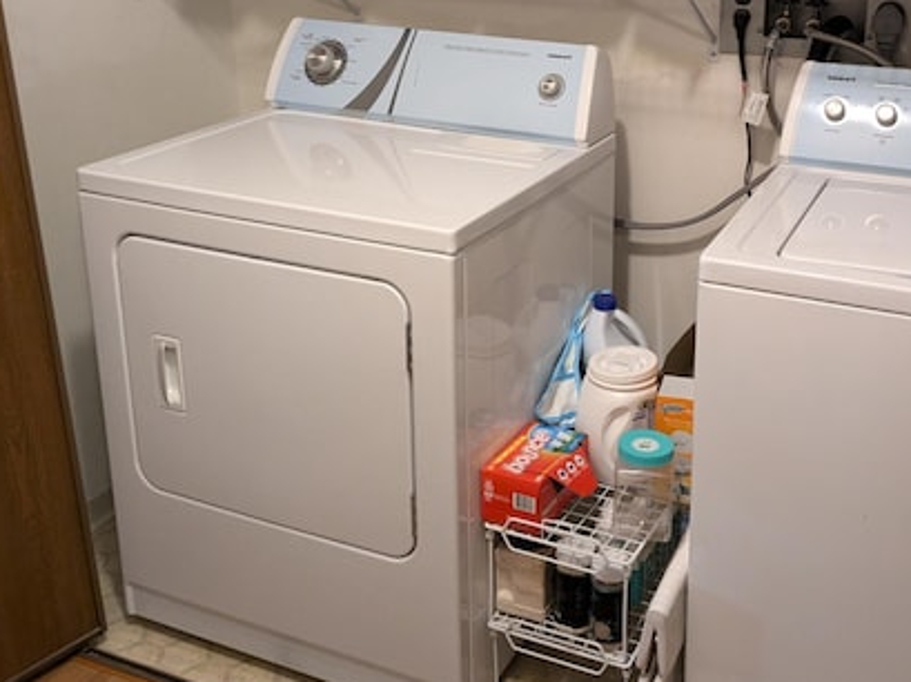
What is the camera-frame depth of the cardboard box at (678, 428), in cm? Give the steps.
Opposite edges: (683, 376), (683, 506)
Physical size parallel to the image plane: about 22.5 cm
Apparent size = 506 - 376 = 130 px
Focal length: about 1140 px
Distance = focal length * physical size / apparent size = 1140 * 22.5 / 130 = 197.3 cm
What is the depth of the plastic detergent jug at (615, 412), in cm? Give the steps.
Opposite edges: (625, 345), (603, 486)
Physical size parallel to the image plane: about 24.8 cm
Apparent size = sqrt((625 - 603)^2 + (486 - 345)^2) = 143 px
Distance = focal length * physical size / apparent size = 1140 * 24.8 / 143 = 197.7 cm
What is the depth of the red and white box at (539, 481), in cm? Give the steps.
Opposite edges: (480, 478), (597, 478)
Physical size parallel to the image plane: about 19.5 cm
Apparent size = 597 - 480 = 117 px
Distance = focal length * physical size / apparent size = 1140 * 19.5 / 117 = 190.0 cm
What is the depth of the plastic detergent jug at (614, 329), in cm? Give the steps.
Opposite edges: (610, 290), (582, 369)
Physical size parallel to the image plane: about 15.8 cm
Apparent size = sqrt((610 - 582)^2 + (369 - 290)^2) = 84 px
Distance = focal length * physical size / apparent size = 1140 * 15.8 / 84 = 214.4 cm
